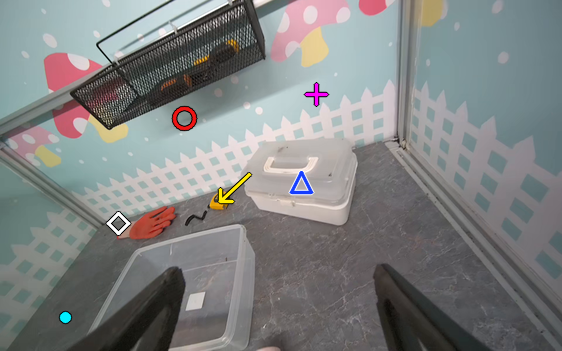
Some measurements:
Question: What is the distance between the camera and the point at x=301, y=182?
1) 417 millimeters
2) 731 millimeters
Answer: 1

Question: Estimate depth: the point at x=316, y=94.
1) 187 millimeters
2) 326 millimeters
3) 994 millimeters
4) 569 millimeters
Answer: 4

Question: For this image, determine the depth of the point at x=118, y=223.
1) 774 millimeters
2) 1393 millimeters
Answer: 1

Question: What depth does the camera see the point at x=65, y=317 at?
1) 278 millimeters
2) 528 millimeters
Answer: 2

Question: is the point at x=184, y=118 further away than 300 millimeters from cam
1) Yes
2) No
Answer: 1

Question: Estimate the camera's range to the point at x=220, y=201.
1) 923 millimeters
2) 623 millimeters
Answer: 2

